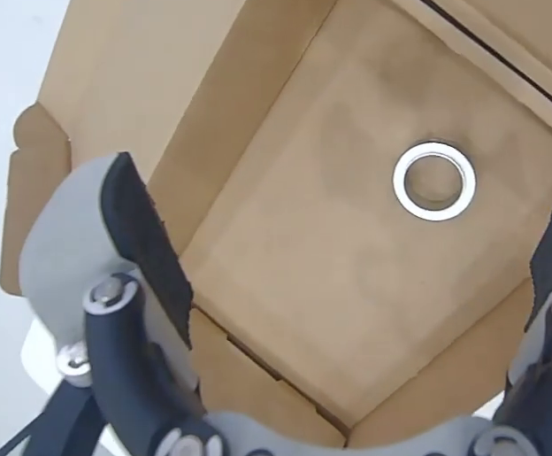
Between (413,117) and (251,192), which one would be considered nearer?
(413,117)

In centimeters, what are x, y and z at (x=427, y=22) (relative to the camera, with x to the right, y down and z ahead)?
(6.4, -8.8, 16.5)

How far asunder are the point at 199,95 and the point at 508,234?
0.201 meters

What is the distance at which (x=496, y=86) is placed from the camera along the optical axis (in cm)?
21.5

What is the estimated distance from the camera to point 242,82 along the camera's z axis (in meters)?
0.245

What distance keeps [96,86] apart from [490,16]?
1.081ft

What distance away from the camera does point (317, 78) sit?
0.260 m

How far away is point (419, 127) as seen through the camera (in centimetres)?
24.4

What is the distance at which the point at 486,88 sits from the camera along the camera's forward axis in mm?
218

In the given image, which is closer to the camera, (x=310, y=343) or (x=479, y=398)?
(x=479, y=398)

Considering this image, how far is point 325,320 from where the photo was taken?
1.082ft

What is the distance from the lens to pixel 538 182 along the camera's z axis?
225 mm

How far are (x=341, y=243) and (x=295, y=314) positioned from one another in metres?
0.076

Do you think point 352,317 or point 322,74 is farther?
point 352,317

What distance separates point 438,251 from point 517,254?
0.162 feet

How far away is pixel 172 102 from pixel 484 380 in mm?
241

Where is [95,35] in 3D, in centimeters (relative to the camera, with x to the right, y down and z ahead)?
(-16.6, -17.6, 39.4)

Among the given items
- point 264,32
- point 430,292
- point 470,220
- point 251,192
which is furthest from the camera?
point 251,192

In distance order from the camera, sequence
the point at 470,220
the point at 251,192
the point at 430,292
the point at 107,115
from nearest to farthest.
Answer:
the point at 470,220 → the point at 430,292 → the point at 251,192 → the point at 107,115

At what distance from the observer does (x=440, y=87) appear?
0.229 m

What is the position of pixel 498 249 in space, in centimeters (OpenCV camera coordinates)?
(13.9, 1.5, 25.1)

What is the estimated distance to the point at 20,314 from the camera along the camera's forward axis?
1801mm
